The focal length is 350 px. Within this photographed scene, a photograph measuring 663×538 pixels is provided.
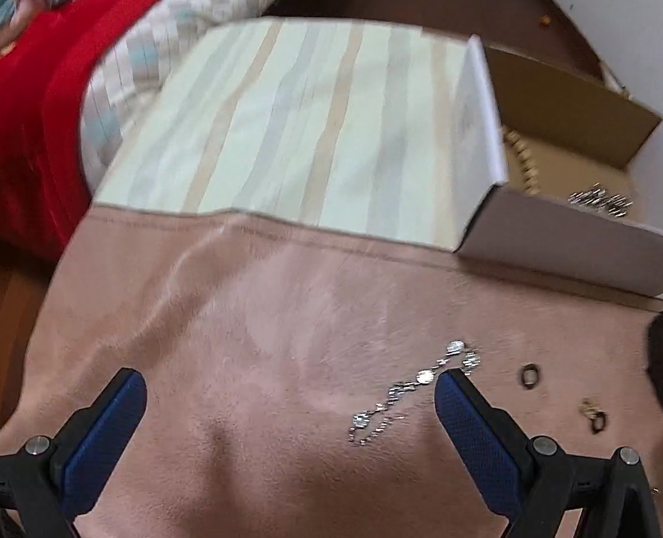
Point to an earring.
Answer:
(594, 417)

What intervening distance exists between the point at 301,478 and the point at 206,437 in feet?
0.173

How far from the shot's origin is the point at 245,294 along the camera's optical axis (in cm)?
18.5

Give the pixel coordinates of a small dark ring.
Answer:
[530, 374]

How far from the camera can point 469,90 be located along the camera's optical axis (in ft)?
0.565

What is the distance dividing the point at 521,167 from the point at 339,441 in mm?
208

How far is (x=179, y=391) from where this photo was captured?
6.48 inches

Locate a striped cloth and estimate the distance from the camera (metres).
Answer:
[302,120], 0.233 metres

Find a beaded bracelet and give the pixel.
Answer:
(522, 160)

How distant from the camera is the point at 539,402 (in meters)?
0.158

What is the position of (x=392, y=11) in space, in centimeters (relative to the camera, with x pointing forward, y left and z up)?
(106.3, -26.4, 97.5)

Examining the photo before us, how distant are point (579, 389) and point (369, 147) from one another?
7.97 inches

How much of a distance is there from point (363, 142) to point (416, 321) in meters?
0.122

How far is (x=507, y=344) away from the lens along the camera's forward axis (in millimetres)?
172

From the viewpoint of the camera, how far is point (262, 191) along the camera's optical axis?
210 mm

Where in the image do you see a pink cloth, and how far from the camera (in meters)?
[263,314], 0.181 meters

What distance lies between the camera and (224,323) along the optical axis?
0.179m

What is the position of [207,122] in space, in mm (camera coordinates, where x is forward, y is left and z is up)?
(238, 92, 113)

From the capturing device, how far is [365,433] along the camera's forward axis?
158 millimetres

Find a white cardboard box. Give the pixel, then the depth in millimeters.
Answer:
(571, 246), 152 millimeters

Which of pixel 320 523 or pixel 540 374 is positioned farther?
pixel 540 374

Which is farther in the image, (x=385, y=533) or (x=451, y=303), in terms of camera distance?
(x=451, y=303)

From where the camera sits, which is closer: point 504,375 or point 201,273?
point 504,375
